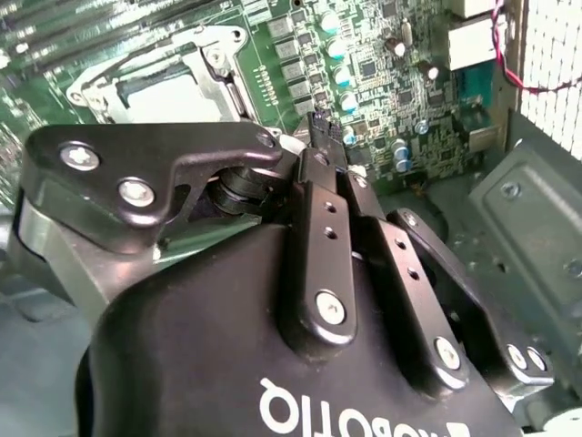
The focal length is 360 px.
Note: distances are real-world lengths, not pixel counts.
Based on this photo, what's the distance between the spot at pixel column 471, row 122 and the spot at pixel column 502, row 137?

I get 0.7 inches.

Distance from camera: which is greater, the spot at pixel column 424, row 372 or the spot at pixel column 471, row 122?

The spot at pixel column 471, row 122.

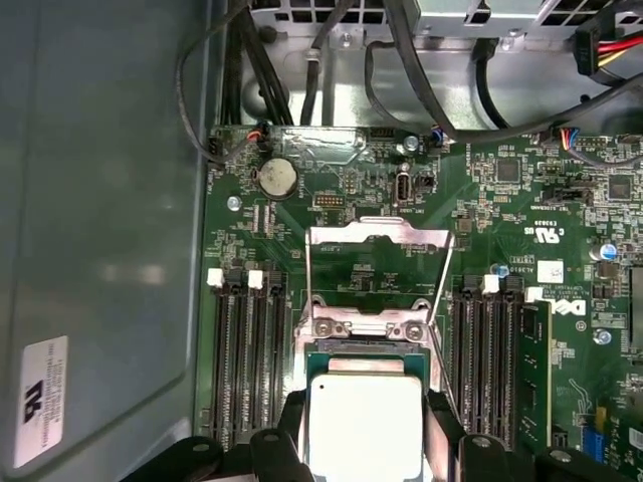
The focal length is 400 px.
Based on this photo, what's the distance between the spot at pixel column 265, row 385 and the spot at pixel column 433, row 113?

I get 6.2 inches.

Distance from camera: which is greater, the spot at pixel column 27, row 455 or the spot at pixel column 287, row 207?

The spot at pixel column 287, row 207.

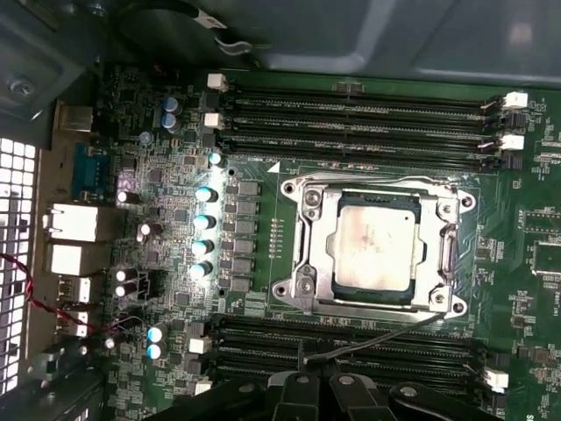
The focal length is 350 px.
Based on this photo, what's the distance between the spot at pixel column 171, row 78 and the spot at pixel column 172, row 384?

I get 6.7 inches.

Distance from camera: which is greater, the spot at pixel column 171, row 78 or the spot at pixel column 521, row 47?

The spot at pixel column 171, row 78.

